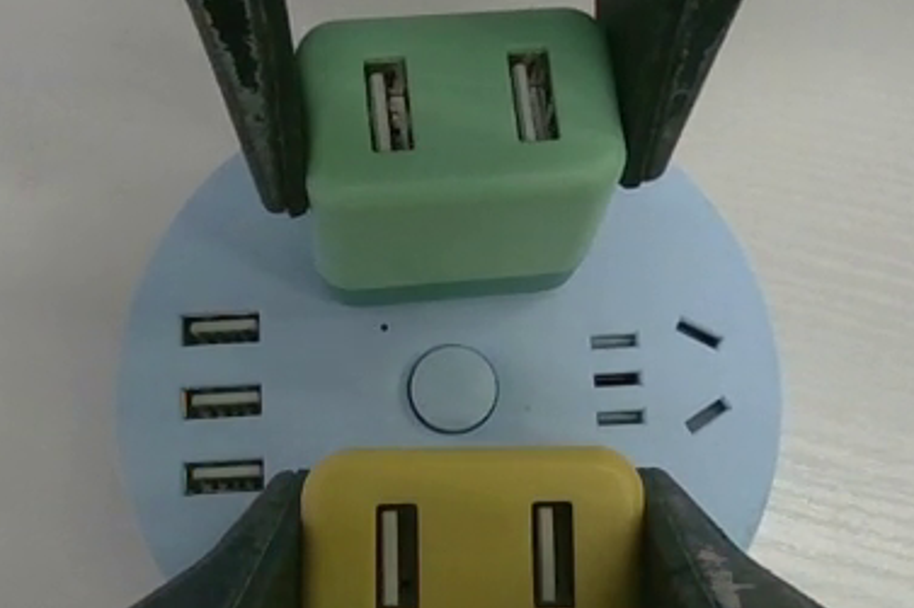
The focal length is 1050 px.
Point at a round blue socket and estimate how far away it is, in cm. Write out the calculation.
Location: (454, 388)
Edges: (421, 358), (483, 420)
Apparent size = √((483 − 421)² + (420 − 358)²) = 88 px
Real size ≈ 1.4 cm
Depth = focal length × real size ÷ apparent size = 1050 × 1.4 ÷ 88 = 16.7 cm
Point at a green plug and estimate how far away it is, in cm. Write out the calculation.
Location: (461, 102)
Edges: (308, 165), (620, 143)
Apparent size = √((620 − 308)² + (165 − 143)²) = 313 px
Real size ≈ 3.8 cm
Depth = focal length × real size ÷ apparent size = 1050 × 3.8 ÷ 313 = 12.7 cm
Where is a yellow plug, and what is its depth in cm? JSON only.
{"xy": [469, 541], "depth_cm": 11.8}
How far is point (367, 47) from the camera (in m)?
0.127
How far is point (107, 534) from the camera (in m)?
0.195
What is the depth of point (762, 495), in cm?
16.9
